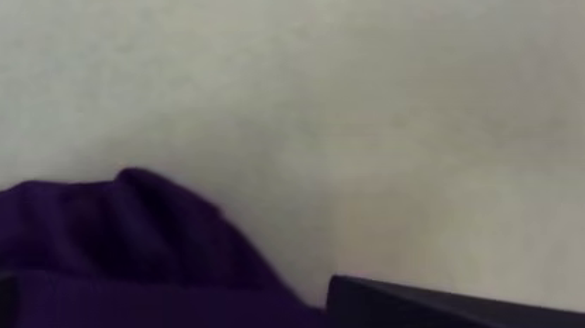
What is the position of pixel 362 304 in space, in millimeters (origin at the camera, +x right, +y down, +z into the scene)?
(15, 28, 95)

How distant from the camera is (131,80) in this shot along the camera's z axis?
19.7cm

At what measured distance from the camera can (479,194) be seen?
20.5 centimetres

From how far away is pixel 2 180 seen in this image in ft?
0.596

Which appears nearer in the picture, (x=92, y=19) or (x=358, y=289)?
(x=358, y=289)

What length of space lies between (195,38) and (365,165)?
91 millimetres

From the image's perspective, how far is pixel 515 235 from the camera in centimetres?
20.3

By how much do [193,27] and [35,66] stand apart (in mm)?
74

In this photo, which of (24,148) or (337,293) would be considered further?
(24,148)

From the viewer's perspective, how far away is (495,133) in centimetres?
21.1

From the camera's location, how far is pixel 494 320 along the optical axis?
6.3 cm

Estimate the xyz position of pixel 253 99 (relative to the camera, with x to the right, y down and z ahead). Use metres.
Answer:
(-0.016, -0.027, 0.201)

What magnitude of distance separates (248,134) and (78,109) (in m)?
0.074

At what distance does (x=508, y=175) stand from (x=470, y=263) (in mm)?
44

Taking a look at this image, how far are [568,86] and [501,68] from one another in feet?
0.145

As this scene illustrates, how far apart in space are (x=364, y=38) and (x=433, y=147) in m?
0.056

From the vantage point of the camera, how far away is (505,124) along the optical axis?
0.698 ft

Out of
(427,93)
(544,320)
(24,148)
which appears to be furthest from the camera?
(427,93)

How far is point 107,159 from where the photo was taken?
189 millimetres

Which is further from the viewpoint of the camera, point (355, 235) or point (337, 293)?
point (355, 235)

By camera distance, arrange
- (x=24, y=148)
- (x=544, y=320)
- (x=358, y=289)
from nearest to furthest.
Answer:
(x=544, y=320), (x=358, y=289), (x=24, y=148)

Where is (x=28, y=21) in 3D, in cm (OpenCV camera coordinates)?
(-12.1, -6.9, 19.7)

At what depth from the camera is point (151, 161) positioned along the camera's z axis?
0.627 feet
